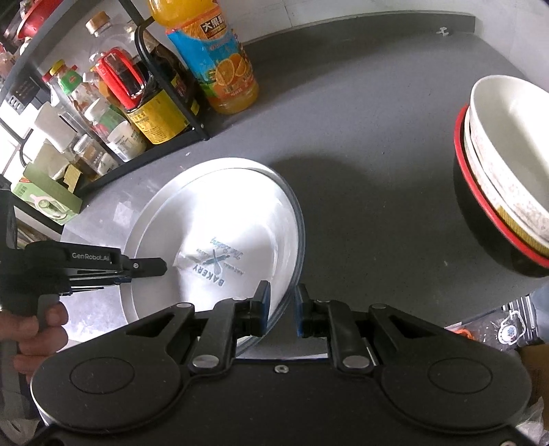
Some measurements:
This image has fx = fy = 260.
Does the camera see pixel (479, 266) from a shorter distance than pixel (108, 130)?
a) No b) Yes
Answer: b
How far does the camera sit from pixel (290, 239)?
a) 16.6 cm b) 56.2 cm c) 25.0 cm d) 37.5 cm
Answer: a
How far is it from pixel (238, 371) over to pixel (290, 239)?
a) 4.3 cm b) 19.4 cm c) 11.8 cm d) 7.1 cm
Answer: c
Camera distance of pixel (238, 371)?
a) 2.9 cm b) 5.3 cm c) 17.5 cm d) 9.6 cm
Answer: b
